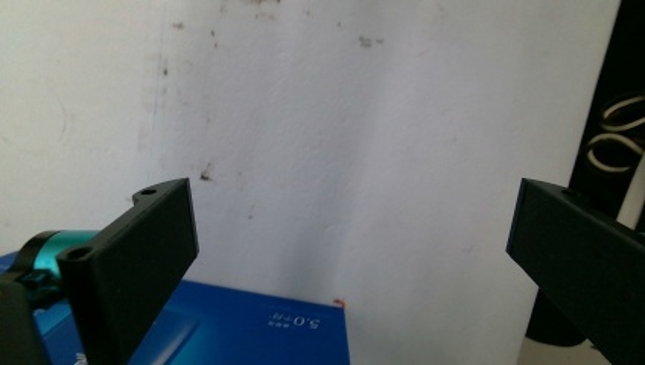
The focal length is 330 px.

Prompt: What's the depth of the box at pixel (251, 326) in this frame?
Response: about 20.4 cm

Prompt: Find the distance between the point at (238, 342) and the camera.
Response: about 18.7 cm

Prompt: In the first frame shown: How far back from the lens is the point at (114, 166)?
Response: about 23.3 cm

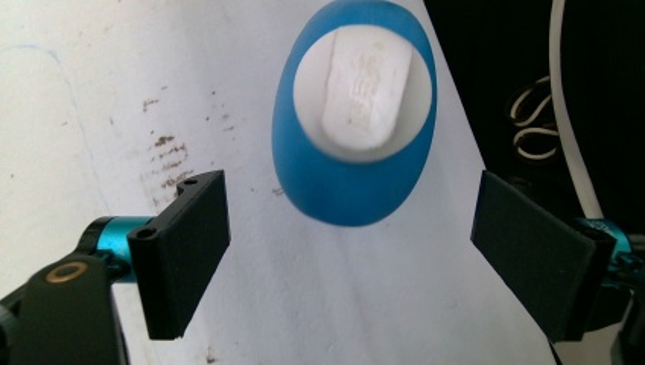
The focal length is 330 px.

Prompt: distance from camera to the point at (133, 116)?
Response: about 27.3 cm

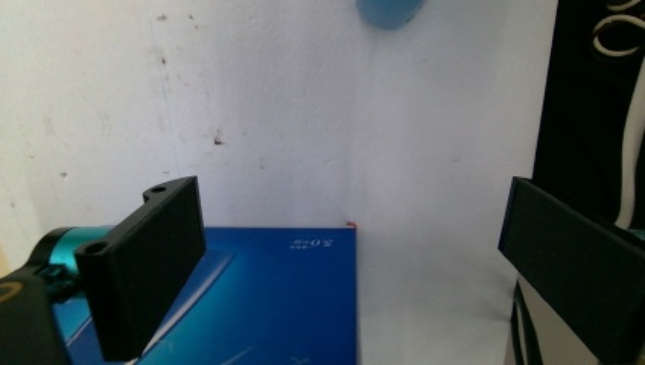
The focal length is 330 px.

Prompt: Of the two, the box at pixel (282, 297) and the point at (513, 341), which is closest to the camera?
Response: the box at pixel (282, 297)

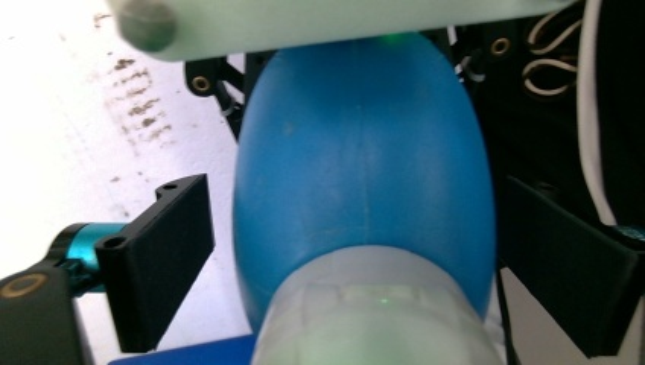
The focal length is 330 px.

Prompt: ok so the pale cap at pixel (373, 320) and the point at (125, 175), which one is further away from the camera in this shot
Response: the point at (125, 175)

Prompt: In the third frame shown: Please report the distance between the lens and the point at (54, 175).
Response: about 30.4 cm

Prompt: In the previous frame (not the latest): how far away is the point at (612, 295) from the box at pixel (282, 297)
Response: about 17.0 cm

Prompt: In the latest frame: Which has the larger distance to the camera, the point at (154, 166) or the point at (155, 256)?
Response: the point at (154, 166)

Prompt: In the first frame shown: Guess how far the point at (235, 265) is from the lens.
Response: about 24.4 cm

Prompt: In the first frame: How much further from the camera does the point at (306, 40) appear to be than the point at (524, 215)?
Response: about 12.9 cm

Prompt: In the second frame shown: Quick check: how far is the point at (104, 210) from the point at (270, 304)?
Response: about 15.7 cm

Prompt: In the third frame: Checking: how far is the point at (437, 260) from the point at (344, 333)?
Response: about 15.2 cm

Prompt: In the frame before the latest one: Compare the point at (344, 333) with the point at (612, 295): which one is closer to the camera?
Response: the point at (612, 295)

